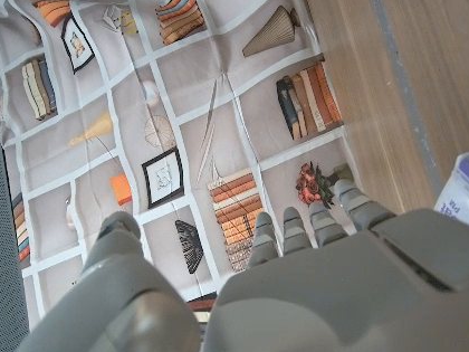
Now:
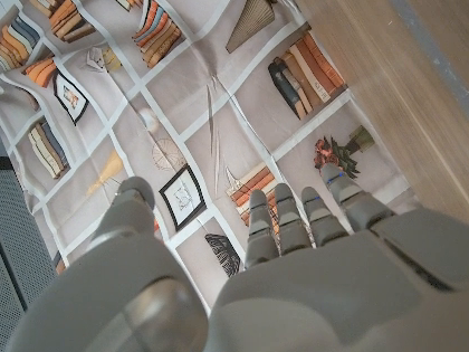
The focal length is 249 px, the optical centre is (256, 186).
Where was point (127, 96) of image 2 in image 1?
[135, 64]
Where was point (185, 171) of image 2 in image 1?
[173, 153]
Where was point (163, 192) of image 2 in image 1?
[145, 167]
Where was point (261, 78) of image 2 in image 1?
[268, 90]
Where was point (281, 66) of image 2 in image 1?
[289, 85]
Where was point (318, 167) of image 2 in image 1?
[299, 188]
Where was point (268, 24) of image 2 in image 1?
[287, 42]
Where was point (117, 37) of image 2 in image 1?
[140, 4]
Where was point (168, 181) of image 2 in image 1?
[153, 158]
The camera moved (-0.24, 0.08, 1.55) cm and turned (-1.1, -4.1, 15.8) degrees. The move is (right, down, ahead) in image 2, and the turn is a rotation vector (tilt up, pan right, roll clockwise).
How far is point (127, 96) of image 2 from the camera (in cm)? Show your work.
Same point in image 1: (135, 64)
Lens distortion: small, but non-square pixels can throw off triangulation
Depth: about 58.6 cm
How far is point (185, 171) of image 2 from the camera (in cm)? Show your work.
Same point in image 1: (173, 153)
Lens distortion: small
Corrected for the turn = (173, 153) rotated by (1.1, 4.1, -15.8) degrees = (186, 170)
Disparity in x = 186 - 185 = 1 px, too small to triangulate
Depth: about 57.8 cm
